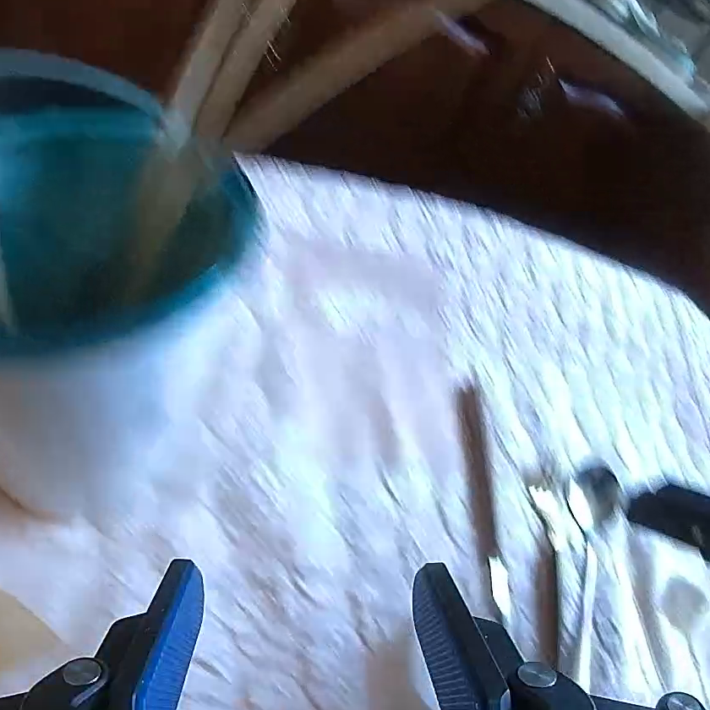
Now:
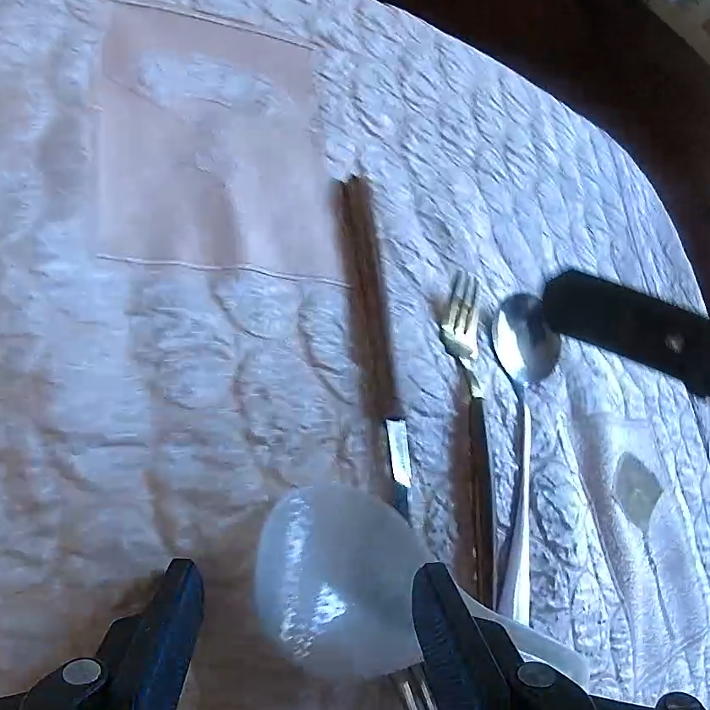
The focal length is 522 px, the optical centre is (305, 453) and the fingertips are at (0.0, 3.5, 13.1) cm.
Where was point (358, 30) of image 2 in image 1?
[465, 247]
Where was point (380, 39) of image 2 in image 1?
[482, 252]
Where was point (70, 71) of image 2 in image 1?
[270, 305]
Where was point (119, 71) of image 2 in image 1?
[304, 303]
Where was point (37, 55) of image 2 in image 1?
[249, 292]
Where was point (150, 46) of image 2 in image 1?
[322, 281]
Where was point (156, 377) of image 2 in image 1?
[349, 536]
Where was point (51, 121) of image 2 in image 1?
[262, 349]
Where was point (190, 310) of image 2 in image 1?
[367, 490]
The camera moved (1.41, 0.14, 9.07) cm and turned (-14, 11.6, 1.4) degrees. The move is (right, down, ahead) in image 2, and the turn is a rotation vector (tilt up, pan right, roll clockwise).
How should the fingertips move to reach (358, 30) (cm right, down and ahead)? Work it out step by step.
In image 1: (465, 247)
Lens distortion: too large to triangulate
Estimated depth: about 19.7 cm
Right of the camera: about 2.7 cm
Down from the camera: about -21.3 cm
Offset = (right, down, depth) - fingertips = (2.7, -21.3, 19.7) - (0.0, 3.5, 13.1) = (2.7, -24.8, 6.6) cm
Would closing now pinch that exact spot? no
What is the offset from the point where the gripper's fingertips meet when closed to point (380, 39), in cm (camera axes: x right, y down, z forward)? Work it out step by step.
In image 1: (482, 252)
Lens distortion: too large to triangulate
Estimated depth: about 20.4 cm
Right of the camera: about 3.9 cm
Down from the camera: about -21.3 cm
Offset = (right, down, depth) - fingertips = (3.9, -21.3, 20.4) - (0.0, 3.5, 13.1) = (3.9, -24.8, 7.3) cm
Would closing now pinch that exact spot? no
